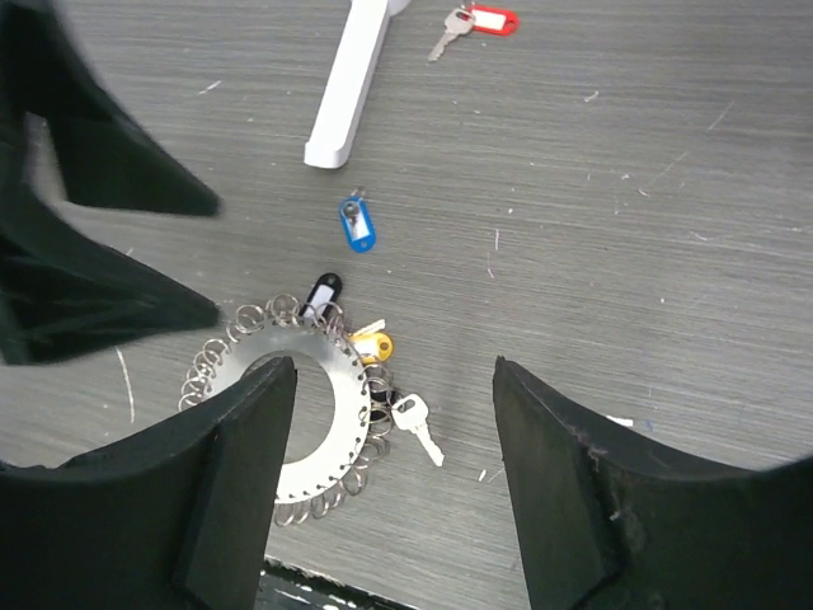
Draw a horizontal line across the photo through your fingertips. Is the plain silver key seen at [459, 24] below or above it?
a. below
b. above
b
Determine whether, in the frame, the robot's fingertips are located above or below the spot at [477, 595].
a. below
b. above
b
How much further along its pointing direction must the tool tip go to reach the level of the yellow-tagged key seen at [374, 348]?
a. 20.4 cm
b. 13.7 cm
b
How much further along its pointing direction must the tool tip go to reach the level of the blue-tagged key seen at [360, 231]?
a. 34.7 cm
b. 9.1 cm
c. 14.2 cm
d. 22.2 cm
d
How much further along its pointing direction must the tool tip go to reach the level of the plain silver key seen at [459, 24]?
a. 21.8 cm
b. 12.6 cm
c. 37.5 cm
c
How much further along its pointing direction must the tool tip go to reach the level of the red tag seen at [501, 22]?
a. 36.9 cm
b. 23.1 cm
a
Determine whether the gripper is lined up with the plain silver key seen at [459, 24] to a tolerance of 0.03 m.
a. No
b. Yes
a
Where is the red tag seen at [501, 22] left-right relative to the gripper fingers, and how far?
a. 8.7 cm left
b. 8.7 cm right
b
